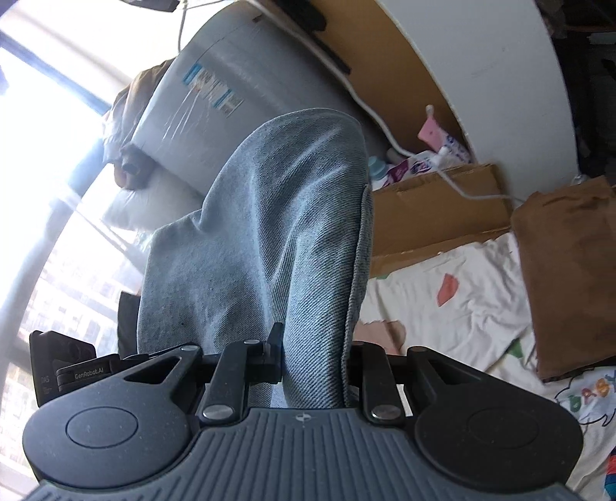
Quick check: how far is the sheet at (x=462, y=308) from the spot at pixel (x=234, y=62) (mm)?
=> 746
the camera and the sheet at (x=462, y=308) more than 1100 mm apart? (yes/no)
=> no
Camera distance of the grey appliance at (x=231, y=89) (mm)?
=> 533
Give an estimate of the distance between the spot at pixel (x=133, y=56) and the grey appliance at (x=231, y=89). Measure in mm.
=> 812
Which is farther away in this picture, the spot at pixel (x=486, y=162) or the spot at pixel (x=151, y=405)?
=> spot at pixel (x=486, y=162)
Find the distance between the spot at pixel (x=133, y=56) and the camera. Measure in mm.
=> 817
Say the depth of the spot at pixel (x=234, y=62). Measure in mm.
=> 506
